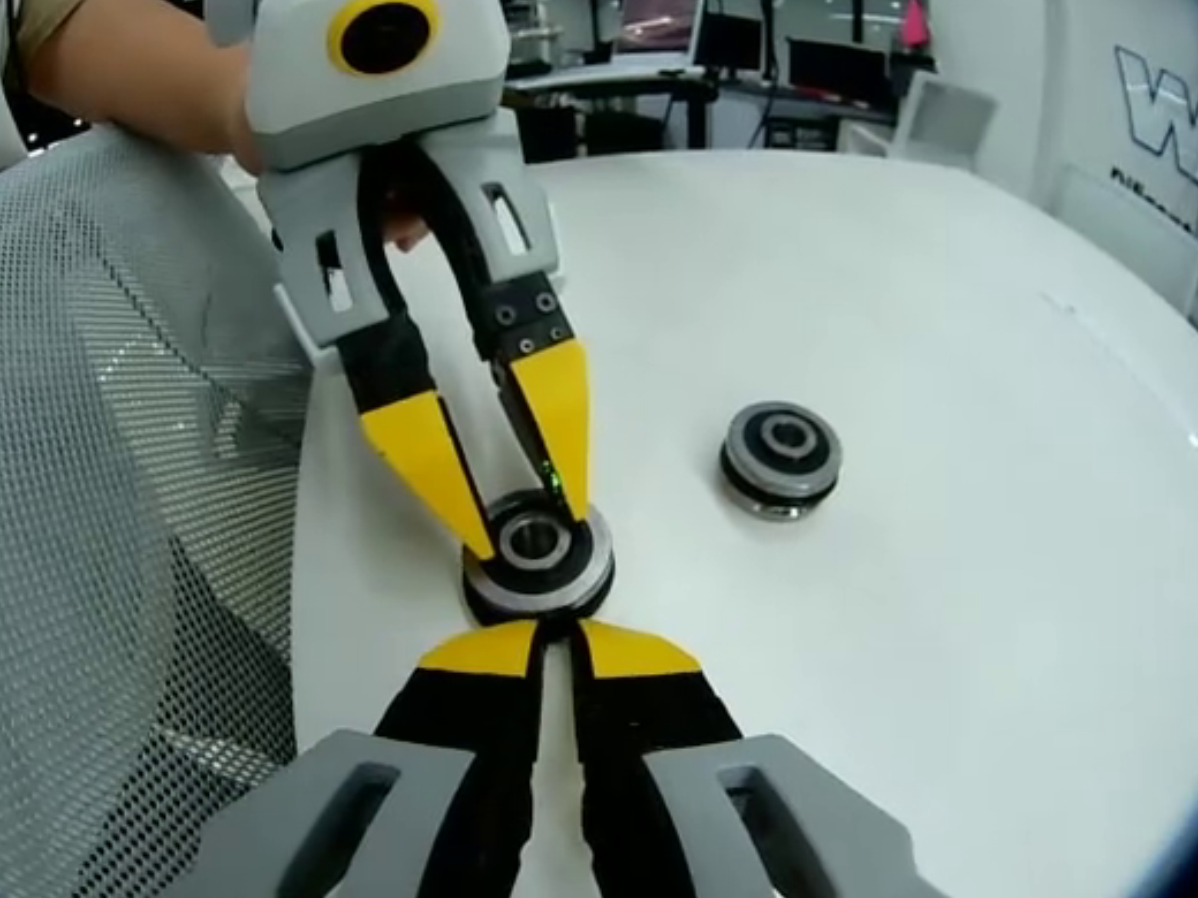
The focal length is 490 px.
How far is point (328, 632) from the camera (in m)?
0.121
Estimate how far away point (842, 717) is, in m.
0.091
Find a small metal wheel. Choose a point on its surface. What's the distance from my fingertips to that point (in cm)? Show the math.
Where the fingertips would meet: pixel (573, 601), depth ≈ 12.5 cm
Small metal wheel: pixel (549, 572), depth ≈ 11.9 cm
Ahead = object depth − fingertip depth = 11.9 − 12.5 = -0.6 cm
Right of the fingertips ≈ -0.6 cm
Down from the fingertips ≈ -1.2 cm
Total distance = √(ahead² + right² + down²) = √((-0.6)² + (-0.6)² + (-1.2)²) = 1.5 cm
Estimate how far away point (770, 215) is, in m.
0.381
